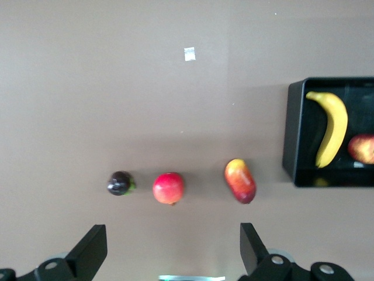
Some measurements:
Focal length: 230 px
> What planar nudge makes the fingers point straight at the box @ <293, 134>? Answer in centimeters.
right 24.9 / up 5.0
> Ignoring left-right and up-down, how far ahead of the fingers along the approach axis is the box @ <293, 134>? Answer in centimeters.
35.7
